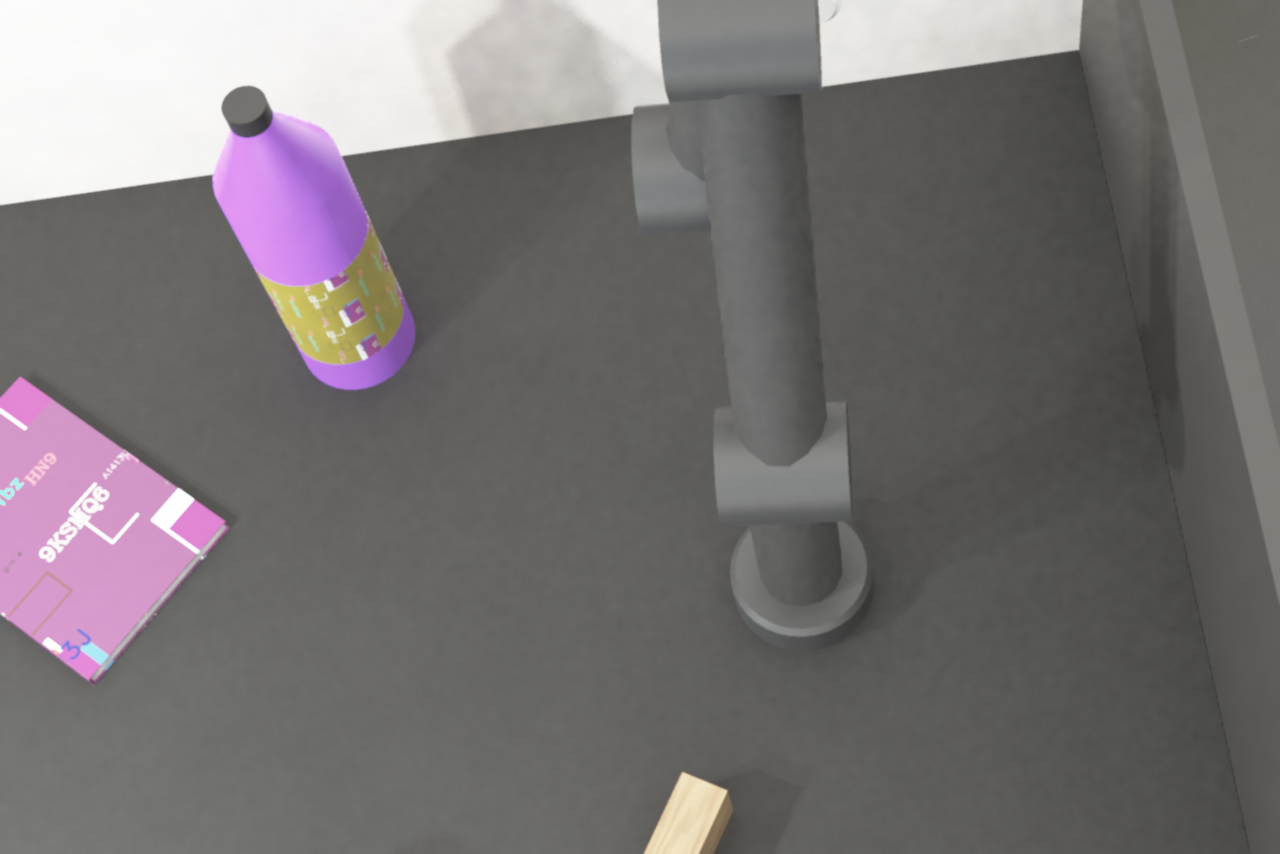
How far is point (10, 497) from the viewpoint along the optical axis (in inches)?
66.21

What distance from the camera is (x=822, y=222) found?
5.623ft

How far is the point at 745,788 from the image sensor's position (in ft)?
4.99

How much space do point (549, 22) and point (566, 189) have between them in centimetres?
14.4

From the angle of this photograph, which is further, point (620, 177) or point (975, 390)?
point (620, 177)

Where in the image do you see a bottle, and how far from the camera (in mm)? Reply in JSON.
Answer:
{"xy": [311, 243], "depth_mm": 1521}

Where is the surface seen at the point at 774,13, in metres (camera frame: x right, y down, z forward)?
(0.069, -0.213, 1.159)

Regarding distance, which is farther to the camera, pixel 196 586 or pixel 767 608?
pixel 196 586

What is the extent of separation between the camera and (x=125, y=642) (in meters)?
1.63

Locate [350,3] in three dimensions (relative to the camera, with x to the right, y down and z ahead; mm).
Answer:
(-210, -307, 1631)

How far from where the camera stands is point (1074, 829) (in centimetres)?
148.0

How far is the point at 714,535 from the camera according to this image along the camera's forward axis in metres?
1.61

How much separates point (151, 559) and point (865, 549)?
520 mm

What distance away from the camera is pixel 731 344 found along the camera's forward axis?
132.2 centimetres

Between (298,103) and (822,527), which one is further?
(298,103)

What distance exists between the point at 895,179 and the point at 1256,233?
2.692ft

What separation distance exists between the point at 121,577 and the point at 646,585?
385 mm

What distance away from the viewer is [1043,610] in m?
1.55
